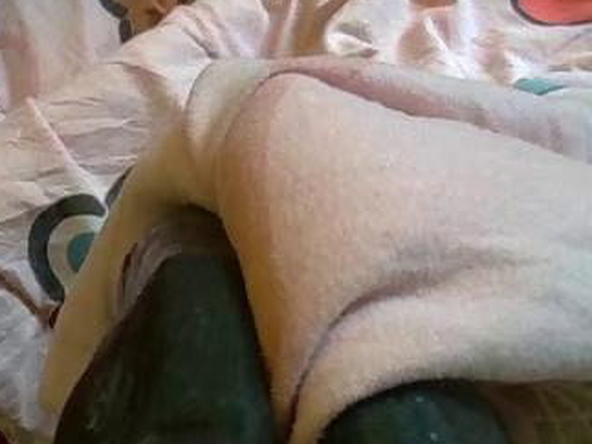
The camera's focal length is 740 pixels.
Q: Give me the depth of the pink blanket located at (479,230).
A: The image puts the pink blanket located at (479,230) at a depth of 6.8 centimeters.
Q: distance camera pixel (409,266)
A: Relative to the camera, pixel (409,266) sits at a depth of 6.2 centimeters.
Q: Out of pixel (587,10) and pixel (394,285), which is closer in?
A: Of pixel (587,10) and pixel (394,285), the camera is closer to pixel (394,285).
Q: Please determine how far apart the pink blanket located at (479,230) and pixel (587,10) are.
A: The 3D distance between the pink blanket located at (479,230) and pixel (587,10) comes to 40.4 centimeters.
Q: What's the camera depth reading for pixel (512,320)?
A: The z-distance from the camera to pixel (512,320) is 6.3 centimeters.
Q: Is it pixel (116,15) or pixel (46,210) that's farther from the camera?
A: Given pixel (116,15) and pixel (46,210), the farther one from the lens is pixel (116,15).
